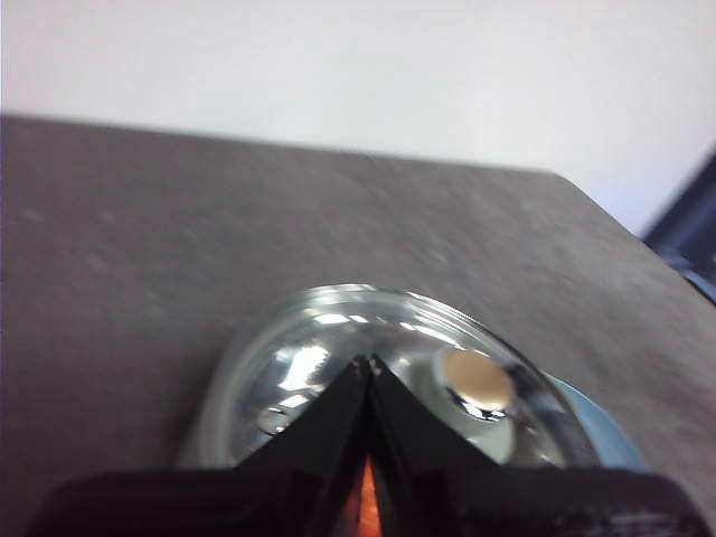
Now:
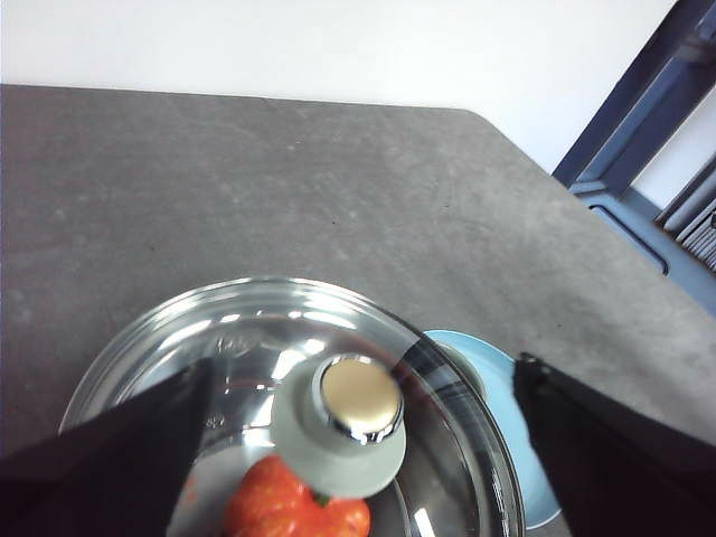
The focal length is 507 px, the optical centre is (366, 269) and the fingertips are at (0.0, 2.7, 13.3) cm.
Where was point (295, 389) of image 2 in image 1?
[415, 374]
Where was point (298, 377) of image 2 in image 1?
[415, 365]
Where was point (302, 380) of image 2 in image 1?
[421, 366]
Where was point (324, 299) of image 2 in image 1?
[432, 315]
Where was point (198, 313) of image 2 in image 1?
[330, 308]
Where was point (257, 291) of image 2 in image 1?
[376, 299]
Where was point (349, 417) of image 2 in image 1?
[467, 396]
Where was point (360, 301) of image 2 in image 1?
[464, 320]
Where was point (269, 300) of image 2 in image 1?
[385, 309]
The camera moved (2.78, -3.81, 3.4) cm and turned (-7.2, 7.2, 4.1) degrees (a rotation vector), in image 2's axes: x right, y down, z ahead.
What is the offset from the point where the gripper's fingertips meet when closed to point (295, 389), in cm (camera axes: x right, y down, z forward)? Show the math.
Same point in image 1: (415, 374)
Lens distortion: small
Without the rotation = (415, 374) rotated by (7.2, -7.2, -4.1) degrees = (356, 307)
Disparity in y = 307 - 389 = -82 px
Pixels from centre = 307 - 269 = 38 px
Depth = (focal length × move down - pixels from centre × move ahead) / disparity = (507 × (-3.81) - 38 × 3.4) / (-82) = (-1931.67 - 129.2) / (-82) = -2060.87 / (-82) = 25.1 cm
Right of the camera = (x - centre x) × depth / focal length = (295 - 366) × 25.1 / 507 = -3.5 cm
Down from the camera = (y - centre y) × depth / focal length = (389 - 269) × 25.1 / 507 = 5.9 cm
From the fingertips = (right, down, depth) - fingertips = (-3.5, 5.9, 25.1) - (0.0, 2.7, 13.3) = (-3.5, 3.2, 11.8) cm
Between the fingers? no
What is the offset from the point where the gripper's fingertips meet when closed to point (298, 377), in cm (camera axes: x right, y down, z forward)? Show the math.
Same point in image 1: (415, 365)
Lens distortion: small
Without the rotation = (415, 365) rotated by (7.2, -7.2, -4.1) degrees = (355, 298)
Disparity in y = 298 - 377 = -79 px
Pixels from centre = 298 - 269 = 29 px
Depth = (focal length × move down - pixels from centre × move ahead) / disparity = (507 × (-3.81) - 29 × 3.4) / (-79) = (-1931.67 - 98.6) / (-79) = -2030.27 / (-79) = 25.7 cm
Right of the camera = (x - centre x) × depth / focal length = (298 - 366) × 25.7 / 507 = -3.4 cm
Down from the camera = (y - centre y) × depth / focal length = (377 - 269) × 25.7 / 507 = 5.5 cm
From the fingertips = (right, down, depth) - fingertips = (-3.4, 5.5, 25.7) - (0.0, 2.7, 13.3) = (-3.4, 2.8, 12.4) cm
Between the fingers? no
